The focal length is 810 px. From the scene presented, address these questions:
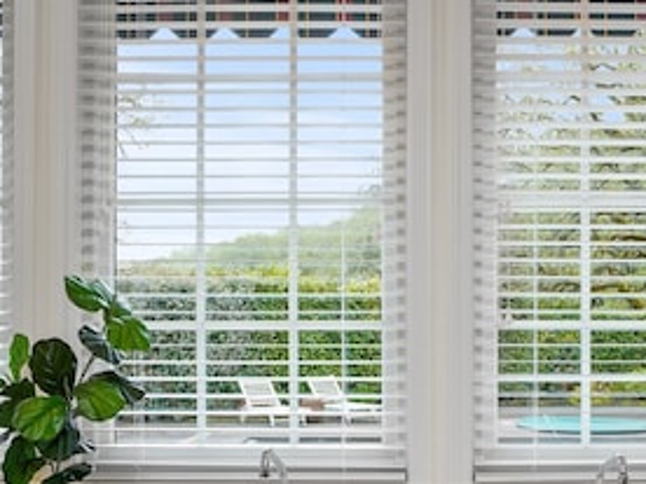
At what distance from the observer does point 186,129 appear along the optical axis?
2.18 metres

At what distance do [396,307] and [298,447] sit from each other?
0.44 m

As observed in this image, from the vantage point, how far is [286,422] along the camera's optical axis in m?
2.09

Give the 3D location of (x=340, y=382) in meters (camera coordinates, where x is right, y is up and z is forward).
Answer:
(0.05, -0.36, 2.06)

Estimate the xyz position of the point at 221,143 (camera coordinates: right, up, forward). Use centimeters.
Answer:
(-25, 25, 216)

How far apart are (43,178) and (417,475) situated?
120 cm

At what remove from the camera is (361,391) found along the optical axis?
205cm

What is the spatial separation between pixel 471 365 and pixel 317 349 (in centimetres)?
40

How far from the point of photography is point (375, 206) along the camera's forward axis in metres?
2.08

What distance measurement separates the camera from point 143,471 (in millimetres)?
2104

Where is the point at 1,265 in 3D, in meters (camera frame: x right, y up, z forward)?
(-0.81, -0.07, 2.23)

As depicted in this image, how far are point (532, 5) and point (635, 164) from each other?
1.58ft

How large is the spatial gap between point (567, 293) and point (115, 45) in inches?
51.7

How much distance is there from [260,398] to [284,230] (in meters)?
0.44

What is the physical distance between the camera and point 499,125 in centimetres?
204

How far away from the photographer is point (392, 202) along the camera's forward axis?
2076mm

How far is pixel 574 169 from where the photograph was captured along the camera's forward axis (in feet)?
6.56

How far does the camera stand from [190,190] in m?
2.16
